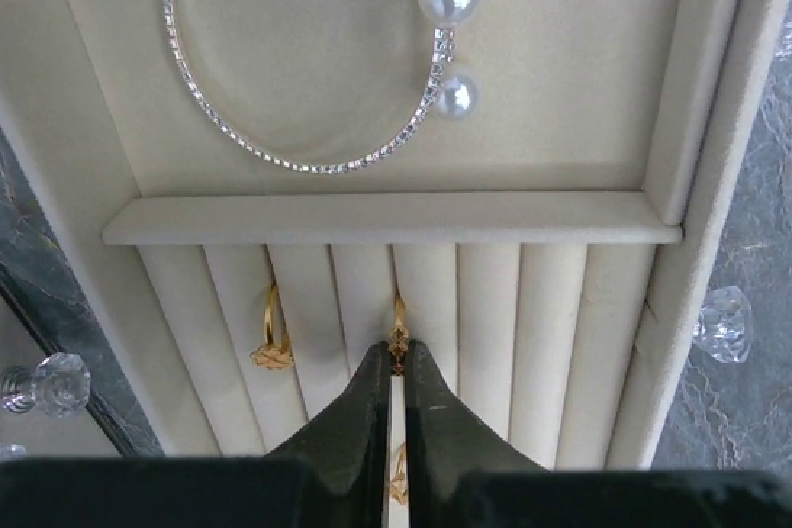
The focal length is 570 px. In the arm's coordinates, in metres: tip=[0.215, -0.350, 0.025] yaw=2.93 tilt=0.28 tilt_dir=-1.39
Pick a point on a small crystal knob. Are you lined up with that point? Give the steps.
Small crystal knob: pixel (57, 388)
Where the gripper would land: (404, 321)
Offset right in the picture ~ -0.096 m
Offset up in the picture ~ -0.015 m
Picture right, in the arm's axes = (cos(yaw), sin(yaw)) = (cos(2.93), sin(2.93)) = (-0.978, 0.210)
Picture up, in the arm's axes = (-sin(yaw), cos(yaw)) = (-0.210, -0.978)
Move = offset right * picture right + offset up * picture up = -0.096 * (-0.978, 0.210) + (-0.015) * (-0.210, -0.978) = (0.097, -0.005) m
New position = tip + move = (0.215, -0.350) + (0.097, -0.005) = (0.312, -0.355) m
Distance to move = sqrt(0.097**2 + (-0.005)**2) = 0.097 m
Lined up (within 0.02 m)? 0.097 >= 0.02, so no
